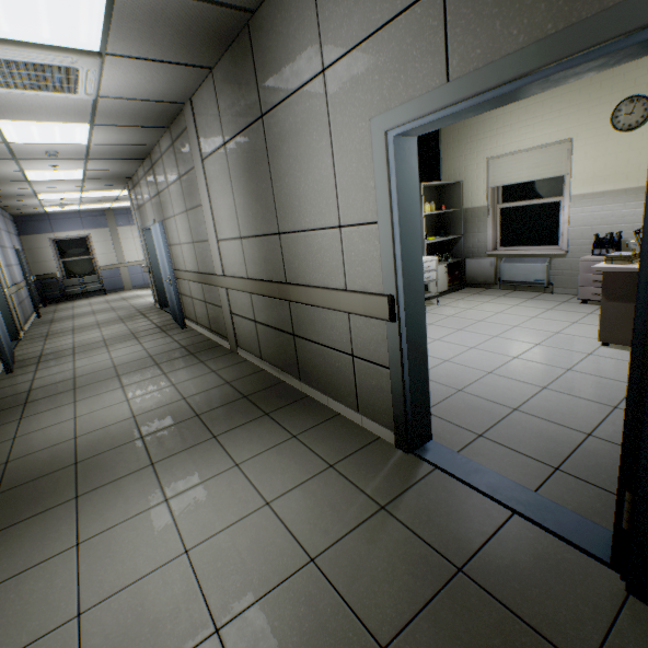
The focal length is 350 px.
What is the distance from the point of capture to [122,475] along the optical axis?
2648mm

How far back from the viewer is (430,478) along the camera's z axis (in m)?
2.26

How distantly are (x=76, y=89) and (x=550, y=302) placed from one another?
6760 mm

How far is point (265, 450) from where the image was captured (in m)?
2.75

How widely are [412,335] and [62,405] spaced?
406 cm

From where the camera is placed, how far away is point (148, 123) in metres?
4.72

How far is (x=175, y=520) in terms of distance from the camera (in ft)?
7.11

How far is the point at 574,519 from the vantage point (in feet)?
6.05

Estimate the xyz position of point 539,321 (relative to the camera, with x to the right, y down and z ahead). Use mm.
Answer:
(2937, -43, 4848)

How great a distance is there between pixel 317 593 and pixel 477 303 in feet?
17.7

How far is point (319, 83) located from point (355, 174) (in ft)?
2.26

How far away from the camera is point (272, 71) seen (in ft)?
8.85

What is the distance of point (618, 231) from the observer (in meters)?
5.11

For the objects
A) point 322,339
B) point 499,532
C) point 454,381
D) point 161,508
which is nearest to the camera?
point 499,532

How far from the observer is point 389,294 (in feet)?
7.30

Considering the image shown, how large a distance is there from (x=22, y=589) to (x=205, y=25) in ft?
12.9

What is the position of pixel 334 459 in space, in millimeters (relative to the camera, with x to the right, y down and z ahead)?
(73, 969, 2554)

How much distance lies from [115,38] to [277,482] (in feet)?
12.0

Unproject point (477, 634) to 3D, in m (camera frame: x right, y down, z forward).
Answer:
(0.61, 1.22, 1.44)

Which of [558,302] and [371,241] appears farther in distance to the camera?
[558,302]

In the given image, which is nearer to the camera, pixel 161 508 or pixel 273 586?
pixel 273 586

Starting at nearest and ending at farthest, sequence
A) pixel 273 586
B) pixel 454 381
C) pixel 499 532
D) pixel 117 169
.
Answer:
pixel 273 586 < pixel 499 532 < pixel 454 381 < pixel 117 169

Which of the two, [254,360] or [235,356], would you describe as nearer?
[254,360]
